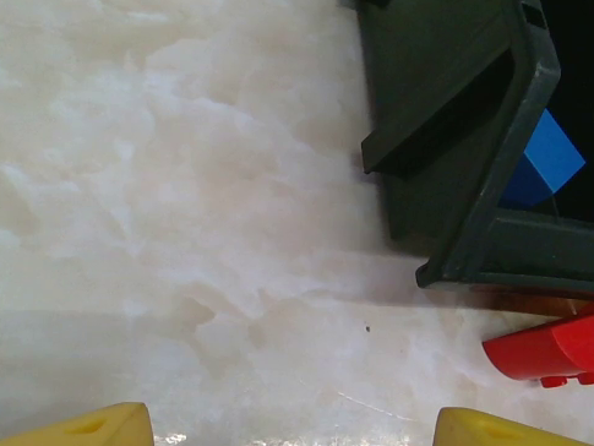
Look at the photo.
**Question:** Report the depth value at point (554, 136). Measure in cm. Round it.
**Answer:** about 19 centimetres

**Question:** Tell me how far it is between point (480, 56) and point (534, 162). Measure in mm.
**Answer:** about 65 millimetres

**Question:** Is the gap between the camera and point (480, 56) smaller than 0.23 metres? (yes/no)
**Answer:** yes

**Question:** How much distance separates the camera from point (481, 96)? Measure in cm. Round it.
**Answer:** about 14 centimetres

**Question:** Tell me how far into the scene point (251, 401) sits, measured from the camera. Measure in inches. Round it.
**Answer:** about 6 inches

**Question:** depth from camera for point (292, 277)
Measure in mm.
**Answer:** about 164 millimetres

